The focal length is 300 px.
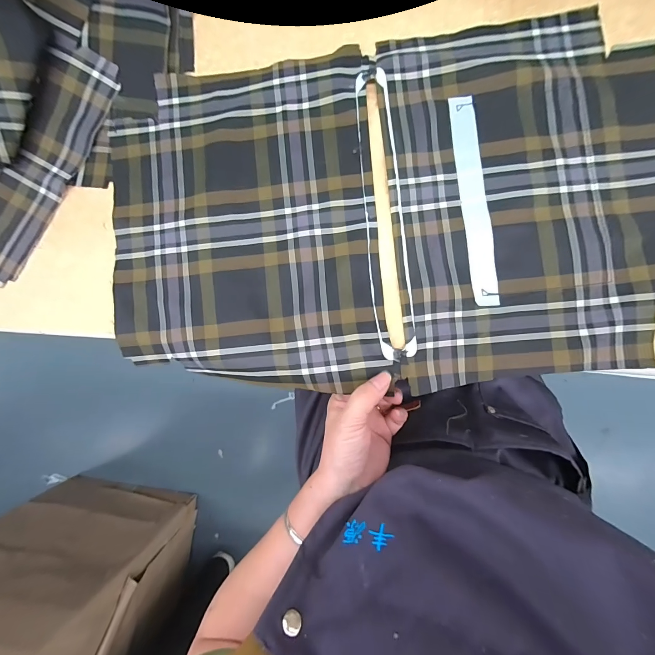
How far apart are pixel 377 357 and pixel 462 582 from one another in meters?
0.17

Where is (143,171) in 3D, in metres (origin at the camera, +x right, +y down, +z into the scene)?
(-0.201, -0.169, 0.325)

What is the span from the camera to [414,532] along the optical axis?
0.676 ft

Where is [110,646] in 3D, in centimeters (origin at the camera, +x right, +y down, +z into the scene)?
(-46.8, 68.9, 64.5)

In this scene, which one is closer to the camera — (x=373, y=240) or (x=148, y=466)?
(x=373, y=240)

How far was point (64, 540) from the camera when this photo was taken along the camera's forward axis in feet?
2.65

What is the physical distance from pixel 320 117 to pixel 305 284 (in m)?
0.18

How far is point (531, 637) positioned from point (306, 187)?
361 mm

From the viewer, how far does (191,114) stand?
322mm

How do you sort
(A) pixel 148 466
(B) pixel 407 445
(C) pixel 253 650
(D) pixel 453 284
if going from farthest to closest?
(A) pixel 148 466 → (B) pixel 407 445 → (D) pixel 453 284 → (C) pixel 253 650

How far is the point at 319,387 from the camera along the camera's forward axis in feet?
0.97

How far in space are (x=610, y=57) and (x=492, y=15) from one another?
0.12 metres

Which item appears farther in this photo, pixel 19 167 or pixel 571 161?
pixel 19 167

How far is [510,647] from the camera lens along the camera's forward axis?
14.4 centimetres

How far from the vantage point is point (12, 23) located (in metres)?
0.28

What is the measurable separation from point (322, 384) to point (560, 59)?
1.304ft

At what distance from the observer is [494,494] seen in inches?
7.84

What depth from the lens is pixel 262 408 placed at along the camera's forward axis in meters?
1.71

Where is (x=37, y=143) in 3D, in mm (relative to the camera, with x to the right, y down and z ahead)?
(-319, -203, 329)

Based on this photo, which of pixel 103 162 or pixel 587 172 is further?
pixel 103 162

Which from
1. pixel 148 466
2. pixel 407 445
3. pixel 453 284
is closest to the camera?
pixel 453 284

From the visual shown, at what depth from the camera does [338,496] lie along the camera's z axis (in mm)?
260

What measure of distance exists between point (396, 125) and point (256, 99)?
150 mm
